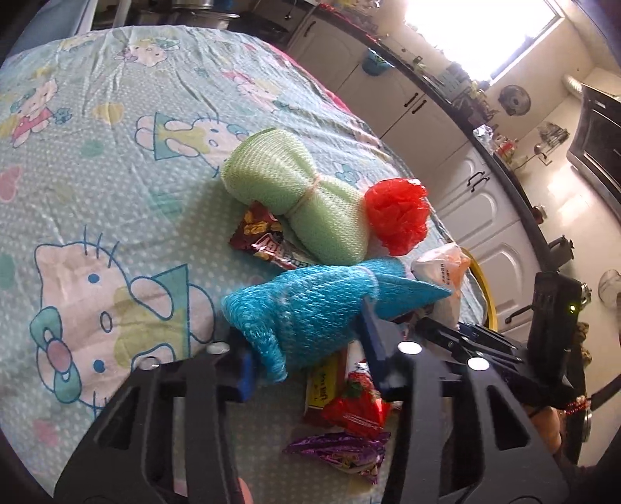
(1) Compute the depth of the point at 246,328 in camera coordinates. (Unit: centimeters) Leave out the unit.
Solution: 8.5
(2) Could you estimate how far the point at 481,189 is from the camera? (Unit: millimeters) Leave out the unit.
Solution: 905
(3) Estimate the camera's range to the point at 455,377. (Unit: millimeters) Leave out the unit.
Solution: 63
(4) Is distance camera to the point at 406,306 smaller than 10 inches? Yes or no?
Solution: Yes
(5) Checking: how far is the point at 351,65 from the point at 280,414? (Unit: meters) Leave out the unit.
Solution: 1.538
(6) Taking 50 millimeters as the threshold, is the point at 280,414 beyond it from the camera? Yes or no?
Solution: Yes
